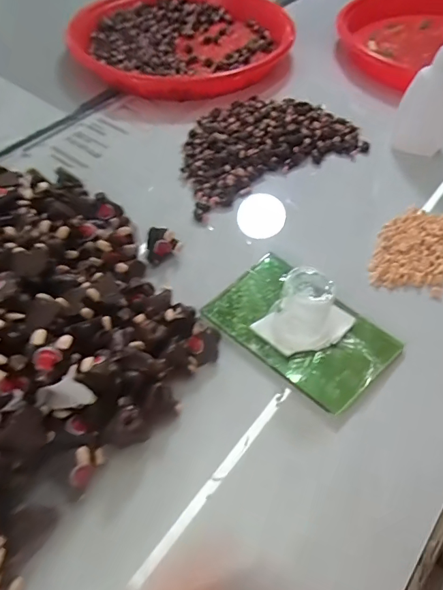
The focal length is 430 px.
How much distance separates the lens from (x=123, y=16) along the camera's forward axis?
504mm

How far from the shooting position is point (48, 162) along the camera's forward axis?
368 millimetres

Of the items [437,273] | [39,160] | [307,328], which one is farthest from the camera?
[39,160]

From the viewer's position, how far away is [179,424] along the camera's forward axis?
8.93 inches

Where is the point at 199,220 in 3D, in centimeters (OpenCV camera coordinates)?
(-1.6, -5.5, 32.3)

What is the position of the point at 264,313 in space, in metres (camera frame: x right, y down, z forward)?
(0.027, 0.012, 0.266)

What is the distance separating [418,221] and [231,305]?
15.5 cm

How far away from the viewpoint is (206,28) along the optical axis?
1.683ft

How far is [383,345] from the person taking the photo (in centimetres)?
25.5

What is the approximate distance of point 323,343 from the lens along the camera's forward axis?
0.253 meters

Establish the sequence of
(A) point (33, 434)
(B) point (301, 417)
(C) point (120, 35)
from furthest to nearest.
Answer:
(C) point (120, 35) → (B) point (301, 417) → (A) point (33, 434)

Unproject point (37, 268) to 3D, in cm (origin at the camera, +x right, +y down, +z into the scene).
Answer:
(-10.3, -1.5, 24.3)

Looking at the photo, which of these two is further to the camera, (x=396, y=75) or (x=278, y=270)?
(x=396, y=75)

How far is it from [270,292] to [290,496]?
12.0 cm

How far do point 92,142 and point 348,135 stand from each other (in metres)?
0.225

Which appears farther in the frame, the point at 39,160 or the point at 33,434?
the point at 39,160

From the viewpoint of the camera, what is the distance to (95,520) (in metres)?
0.205

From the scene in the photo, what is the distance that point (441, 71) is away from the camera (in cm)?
32.4

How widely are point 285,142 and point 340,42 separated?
0.625 feet

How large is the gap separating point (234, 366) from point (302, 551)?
0.097 meters

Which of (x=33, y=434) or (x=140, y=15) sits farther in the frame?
(x=140, y=15)

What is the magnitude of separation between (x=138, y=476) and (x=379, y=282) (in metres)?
0.190

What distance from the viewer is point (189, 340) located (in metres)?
0.247
